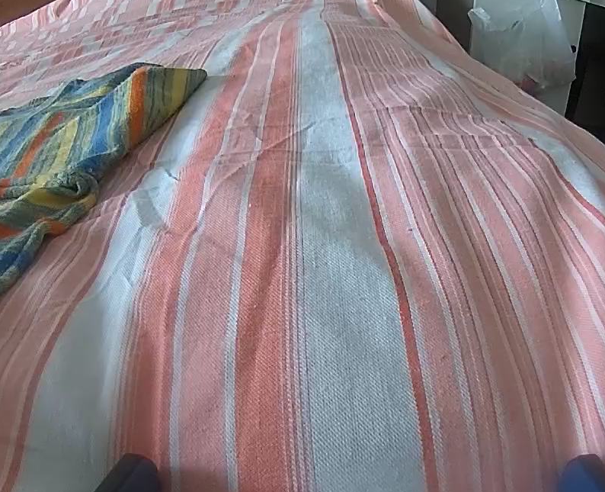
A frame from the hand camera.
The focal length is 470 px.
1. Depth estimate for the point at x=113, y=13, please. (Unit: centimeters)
Approx. 119.0 cm
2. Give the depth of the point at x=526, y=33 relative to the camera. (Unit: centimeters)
Approx. 124.5 cm
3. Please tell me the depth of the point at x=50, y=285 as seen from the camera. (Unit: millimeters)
Approx. 150 mm
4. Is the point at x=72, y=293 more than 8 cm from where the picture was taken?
Yep
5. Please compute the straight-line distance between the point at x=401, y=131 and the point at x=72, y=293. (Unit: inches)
Approx. 6.1 in
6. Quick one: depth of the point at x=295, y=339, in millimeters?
Approx. 115 mm
